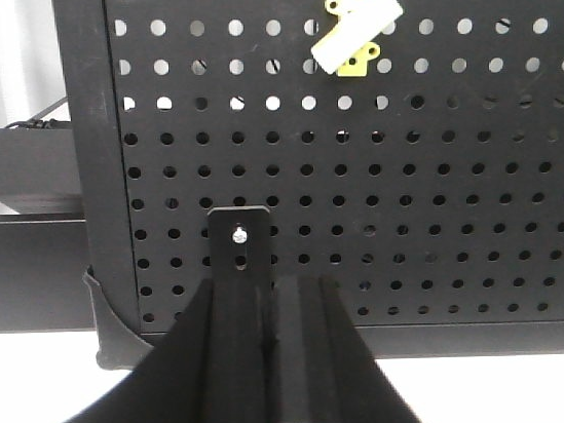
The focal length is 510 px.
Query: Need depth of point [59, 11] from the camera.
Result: 7.8 inches.
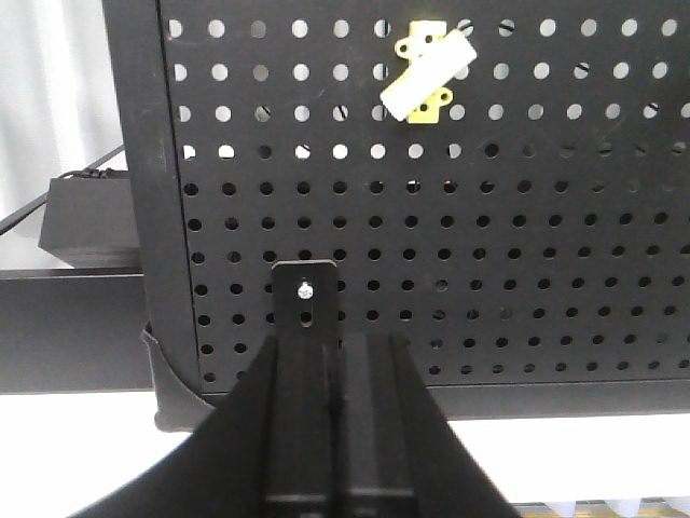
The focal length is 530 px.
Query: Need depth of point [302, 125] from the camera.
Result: 8.5 inches.
